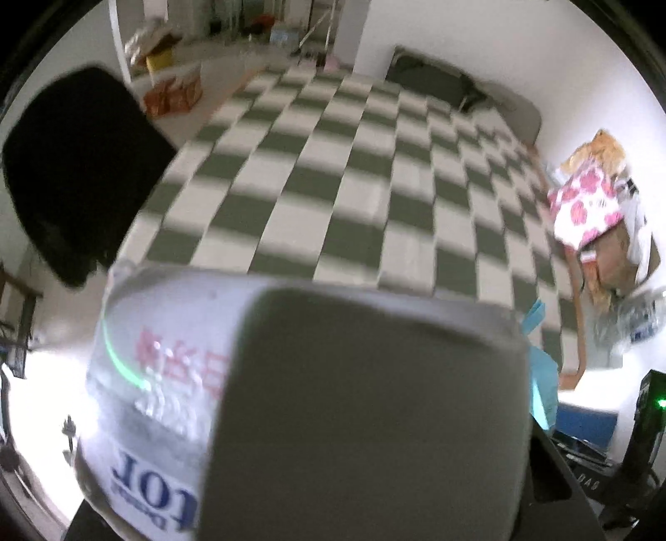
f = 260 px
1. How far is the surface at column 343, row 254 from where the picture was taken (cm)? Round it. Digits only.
33
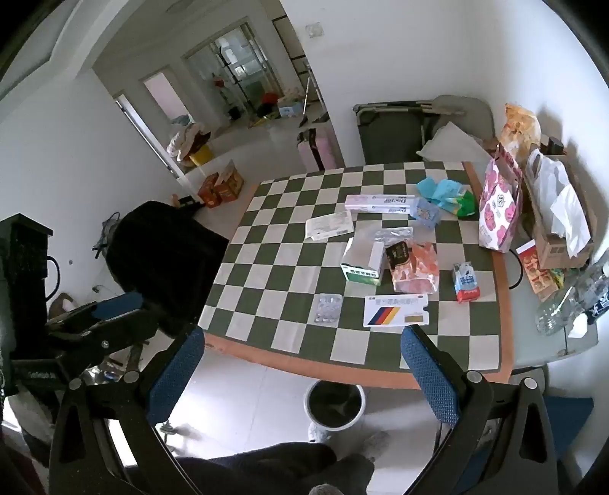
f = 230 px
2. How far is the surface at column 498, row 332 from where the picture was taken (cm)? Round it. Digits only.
36
